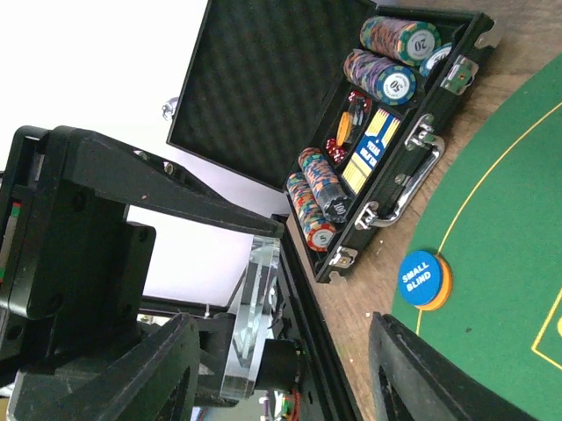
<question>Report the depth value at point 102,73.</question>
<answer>It's roughly 50 cm from the lens.</answer>
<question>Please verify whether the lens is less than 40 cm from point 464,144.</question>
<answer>Yes</answer>
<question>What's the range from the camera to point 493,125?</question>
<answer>28 cm from the camera.</answer>
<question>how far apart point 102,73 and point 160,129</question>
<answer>It's about 11 cm.</answer>
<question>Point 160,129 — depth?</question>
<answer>Approximately 56 cm.</answer>
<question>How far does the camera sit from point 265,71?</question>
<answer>Point 265,71 sits about 49 cm away.</answer>
